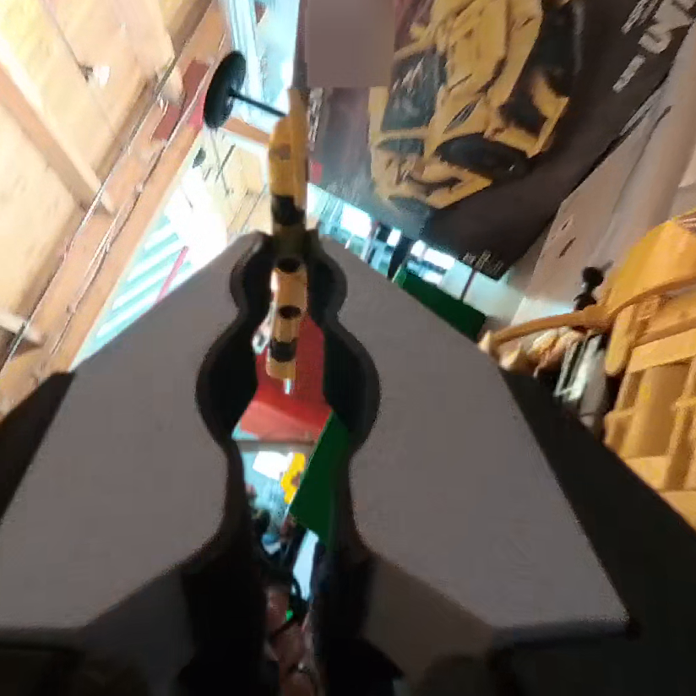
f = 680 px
0.3 m: is the spot at pixel (319, 138) farther than that from the camera? True or false? true
The spot at pixel (542, 434) to the spot at pixel (312, 470), how far? about 0.609 m
Estimate the real-world distance between the spot at pixel (24, 451) and the spot at pixel (660, 535). about 0.073 m
How far does the spot at pixel (213, 687) sit from the spot at pixel (319, 138)? about 0.496 m
What's the depth of the spot at pixel (24, 451) in this frame? about 0.081 m
Which one's nearer, the spot at pixel (312, 470) or the spot at pixel (437, 13)? the spot at pixel (437, 13)
Tell me how far into the scene the spot at pixel (213, 687) sits, measured from the camera. about 0.297 m
At what distance from the camera does the spot at pixel (660, 535) appear? about 0.076 m
